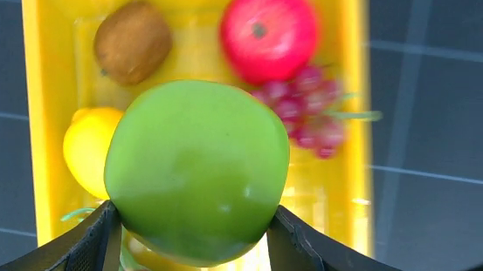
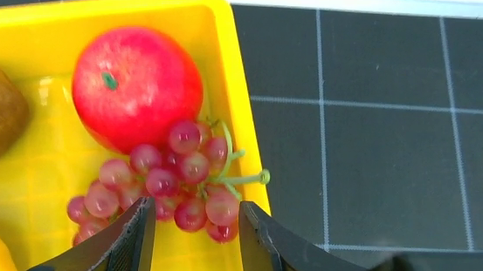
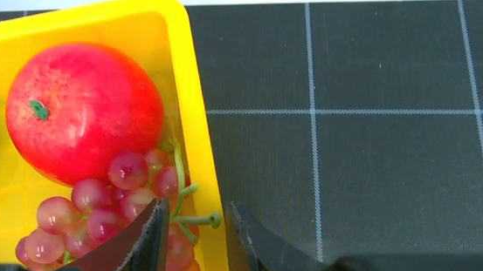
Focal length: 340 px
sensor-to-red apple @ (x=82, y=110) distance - 15.8 cm.
